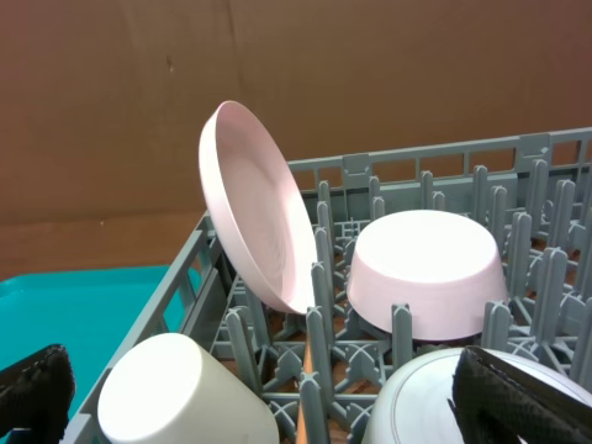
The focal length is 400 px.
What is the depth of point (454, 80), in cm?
52.1
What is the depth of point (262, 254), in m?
0.325
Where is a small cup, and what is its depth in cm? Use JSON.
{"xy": [173, 400], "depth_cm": 17.5}
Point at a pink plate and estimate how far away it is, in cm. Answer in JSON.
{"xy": [249, 189], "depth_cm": 35.1}
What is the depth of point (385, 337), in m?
0.291
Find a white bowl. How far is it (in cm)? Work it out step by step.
Position in the image: (426, 265)
Edges: (353, 260), (506, 289)
Size in pixels = sqrt((506 - 353)^2 + (289 - 260)^2) = 156 px
Physical size ≈ 10.2 cm
Depth = focal length * physical size / size in pixels = 400 * 10.2 / 156 = 26.2 cm
